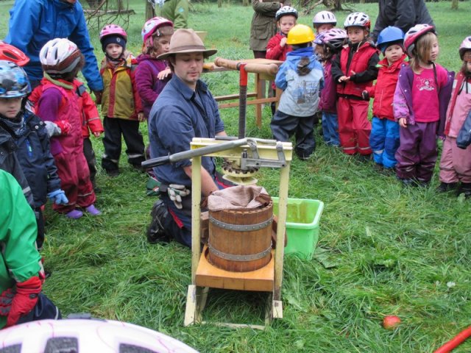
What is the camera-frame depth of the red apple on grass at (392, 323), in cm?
317.5
